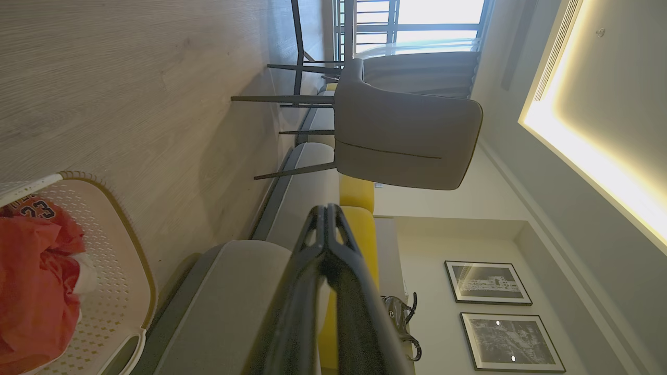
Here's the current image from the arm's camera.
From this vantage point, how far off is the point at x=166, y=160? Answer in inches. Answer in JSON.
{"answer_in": 26.1}
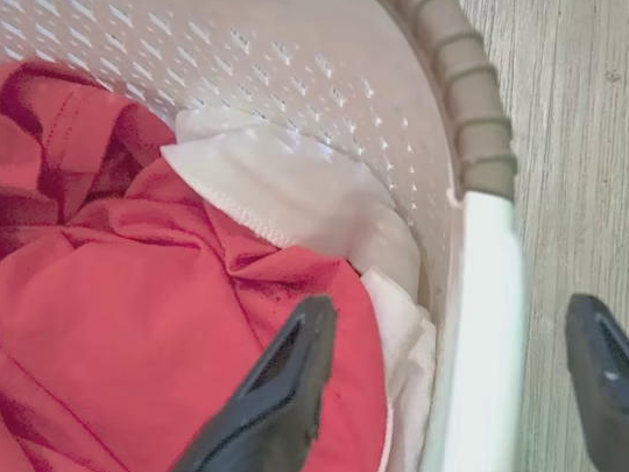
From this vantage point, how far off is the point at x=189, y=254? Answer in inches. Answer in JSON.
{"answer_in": 8.2}
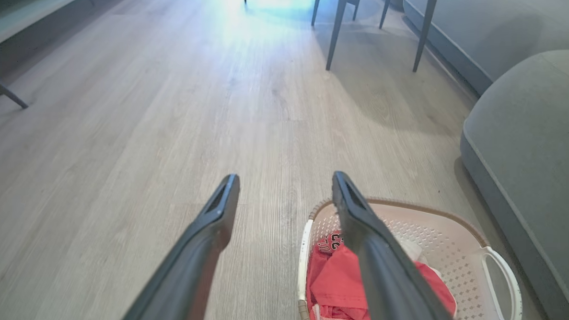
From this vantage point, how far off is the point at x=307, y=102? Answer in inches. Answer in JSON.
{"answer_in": 32.7}
